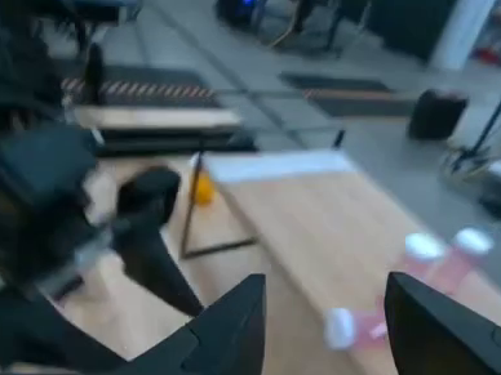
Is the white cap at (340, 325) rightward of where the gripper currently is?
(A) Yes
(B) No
(A) Yes
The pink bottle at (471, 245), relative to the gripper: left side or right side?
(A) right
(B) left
(A) right
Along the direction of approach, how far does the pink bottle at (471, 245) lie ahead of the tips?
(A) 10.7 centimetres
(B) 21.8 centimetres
(B) 21.8 centimetres
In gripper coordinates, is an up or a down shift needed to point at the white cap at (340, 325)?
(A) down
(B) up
(A) down
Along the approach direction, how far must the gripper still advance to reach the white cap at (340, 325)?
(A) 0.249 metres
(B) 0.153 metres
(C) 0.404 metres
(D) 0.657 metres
(B) 0.153 metres
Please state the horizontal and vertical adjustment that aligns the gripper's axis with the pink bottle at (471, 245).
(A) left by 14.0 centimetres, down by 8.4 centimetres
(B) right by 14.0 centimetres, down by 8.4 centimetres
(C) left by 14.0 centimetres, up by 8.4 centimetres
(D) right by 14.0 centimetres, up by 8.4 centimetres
(B) right by 14.0 centimetres, down by 8.4 centimetres
